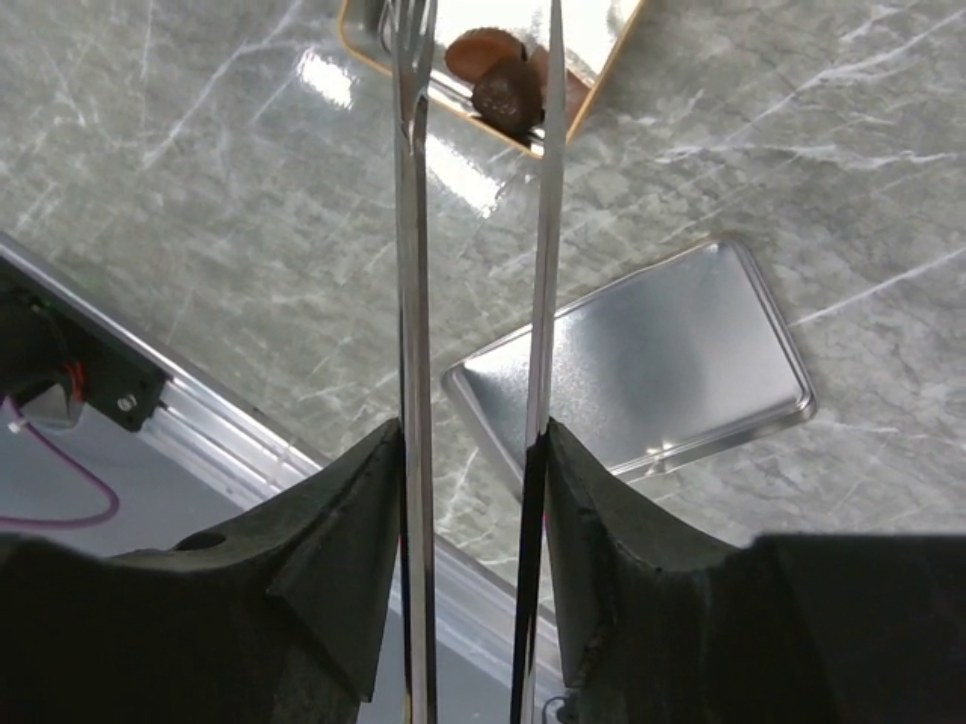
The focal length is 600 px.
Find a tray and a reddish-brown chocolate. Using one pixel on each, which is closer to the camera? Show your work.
Tray: at (679, 368), depth ≈ 34.2 cm
Reddish-brown chocolate: at (477, 49), depth ≈ 27.3 cm
Depths: 27.3 < 34.2
Closer to the camera: reddish-brown chocolate
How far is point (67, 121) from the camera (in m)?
0.372
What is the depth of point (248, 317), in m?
0.404
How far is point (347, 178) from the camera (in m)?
0.342
